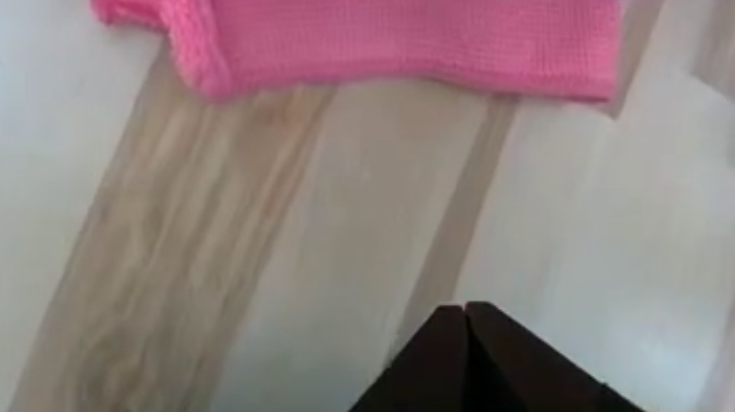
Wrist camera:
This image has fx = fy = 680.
From the look of it, point (x=162, y=289) is 7.0 inches from the camera.
Between point (x=698, y=206) and point (x=116, y=316), the nearer to the camera turns out to be point (x=116, y=316).
Measured from the camera, point (x=47, y=235) is 6.6 inches away.
Between point (x=708, y=254) and point (x=380, y=126), the greater distance from the camera belongs to point (x=708, y=254).
